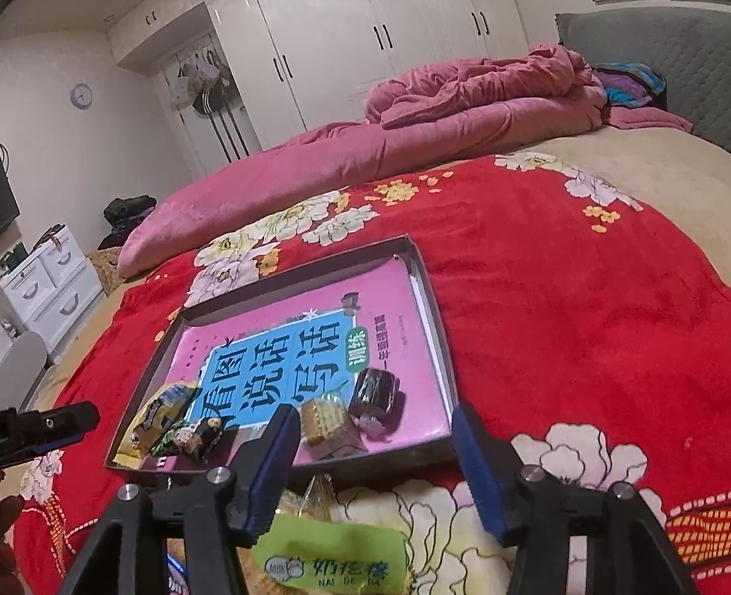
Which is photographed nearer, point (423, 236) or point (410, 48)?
point (423, 236)

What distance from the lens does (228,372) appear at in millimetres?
292

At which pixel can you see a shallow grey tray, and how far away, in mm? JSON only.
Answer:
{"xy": [437, 327], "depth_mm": 221}

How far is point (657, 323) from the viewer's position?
17.1 cm

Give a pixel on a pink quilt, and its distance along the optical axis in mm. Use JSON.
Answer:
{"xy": [382, 151], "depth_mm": 628}

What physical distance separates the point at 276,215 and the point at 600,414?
1.961 ft

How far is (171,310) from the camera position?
0.444m

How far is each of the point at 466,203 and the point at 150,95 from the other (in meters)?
3.571

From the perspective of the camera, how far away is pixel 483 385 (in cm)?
19.2

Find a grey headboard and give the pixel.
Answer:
[701,76]

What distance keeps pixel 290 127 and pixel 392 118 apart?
209.2 cm

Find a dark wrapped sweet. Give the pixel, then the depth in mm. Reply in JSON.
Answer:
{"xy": [376, 393], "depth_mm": 190}

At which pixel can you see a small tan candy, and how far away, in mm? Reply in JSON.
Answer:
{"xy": [323, 417], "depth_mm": 184}

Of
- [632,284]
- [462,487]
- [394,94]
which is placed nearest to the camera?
[462,487]

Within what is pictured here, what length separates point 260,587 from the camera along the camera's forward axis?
106 millimetres

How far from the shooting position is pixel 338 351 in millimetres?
266

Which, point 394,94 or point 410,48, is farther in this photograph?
point 410,48

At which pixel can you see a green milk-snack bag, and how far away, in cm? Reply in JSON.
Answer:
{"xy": [334, 561], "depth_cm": 11.5}

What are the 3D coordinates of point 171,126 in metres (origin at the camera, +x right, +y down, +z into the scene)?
(-2.015, -1.819, 2.627)

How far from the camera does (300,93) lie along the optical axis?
2196 mm

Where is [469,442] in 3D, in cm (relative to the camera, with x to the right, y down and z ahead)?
(3.2, 4.4, 9.0)

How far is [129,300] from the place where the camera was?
0.523 meters

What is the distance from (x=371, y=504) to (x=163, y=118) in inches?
144.96
